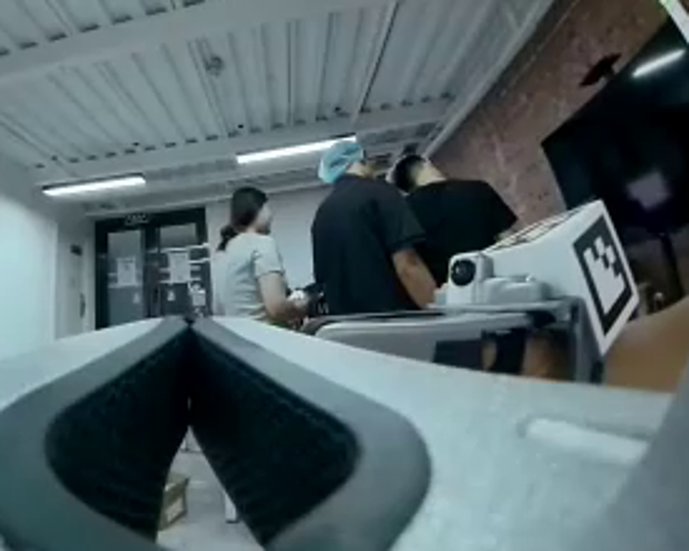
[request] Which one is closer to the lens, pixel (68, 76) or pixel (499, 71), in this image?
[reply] Pixel (68, 76)
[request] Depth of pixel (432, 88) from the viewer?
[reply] 3.85 meters
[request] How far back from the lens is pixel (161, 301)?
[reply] 4.26 meters
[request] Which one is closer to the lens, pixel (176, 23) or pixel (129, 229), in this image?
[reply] Pixel (176, 23)
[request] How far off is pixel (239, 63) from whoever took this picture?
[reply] 2.50 meters
